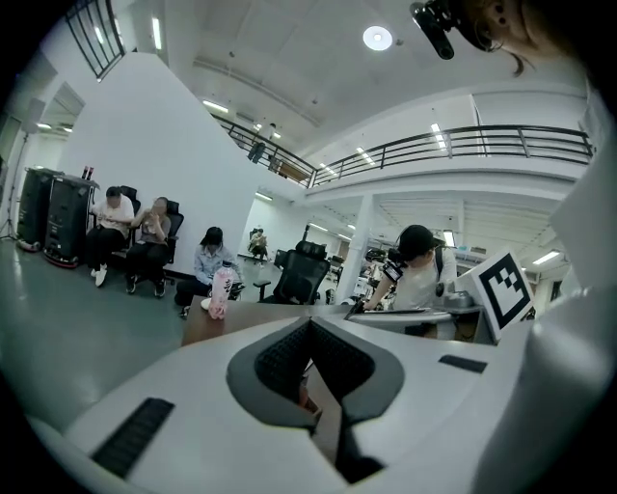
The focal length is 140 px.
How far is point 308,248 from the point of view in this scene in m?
1.678

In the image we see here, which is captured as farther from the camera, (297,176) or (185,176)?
(297,176)

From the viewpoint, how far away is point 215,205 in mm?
2003

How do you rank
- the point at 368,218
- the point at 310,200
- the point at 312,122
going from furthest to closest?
the point at 312,122 → the point at 310,200 → the point at 368,218

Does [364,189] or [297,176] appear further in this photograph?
[297,176]

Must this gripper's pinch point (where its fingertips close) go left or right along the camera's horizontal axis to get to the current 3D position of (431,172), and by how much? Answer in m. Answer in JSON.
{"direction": "right", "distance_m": 1.888}

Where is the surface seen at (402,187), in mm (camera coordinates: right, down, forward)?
(1591, -978, 2112)

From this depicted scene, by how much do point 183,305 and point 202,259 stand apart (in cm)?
65.5

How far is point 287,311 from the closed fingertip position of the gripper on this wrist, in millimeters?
663

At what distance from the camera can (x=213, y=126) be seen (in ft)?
5.593

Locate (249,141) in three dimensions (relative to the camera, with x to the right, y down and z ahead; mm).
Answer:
(-1800, -3180, 3699)

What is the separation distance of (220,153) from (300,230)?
4263mm

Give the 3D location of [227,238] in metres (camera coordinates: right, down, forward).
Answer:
(-1.327, -0.109, 2.195)

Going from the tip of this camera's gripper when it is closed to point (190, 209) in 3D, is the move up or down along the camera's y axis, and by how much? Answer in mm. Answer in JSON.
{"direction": "up", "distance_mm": 584}

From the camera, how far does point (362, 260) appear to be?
2598 mm

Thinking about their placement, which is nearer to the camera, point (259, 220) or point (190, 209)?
point (190, 209)

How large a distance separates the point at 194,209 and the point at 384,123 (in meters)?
5.632

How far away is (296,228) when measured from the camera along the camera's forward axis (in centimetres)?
581.9

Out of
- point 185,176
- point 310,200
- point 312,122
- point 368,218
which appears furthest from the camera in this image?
point 312,122

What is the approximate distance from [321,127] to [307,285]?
6.244 metres

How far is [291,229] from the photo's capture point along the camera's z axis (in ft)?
18.708

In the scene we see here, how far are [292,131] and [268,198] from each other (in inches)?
150.38

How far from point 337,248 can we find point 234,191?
565.0 centimetres

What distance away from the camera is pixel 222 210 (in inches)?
81.88

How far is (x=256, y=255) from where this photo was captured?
15.497 ft

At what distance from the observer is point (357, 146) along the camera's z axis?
5092 millimetres

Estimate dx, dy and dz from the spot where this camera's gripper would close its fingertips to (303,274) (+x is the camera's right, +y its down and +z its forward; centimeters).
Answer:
(-6.4, 26.8, 147.2)
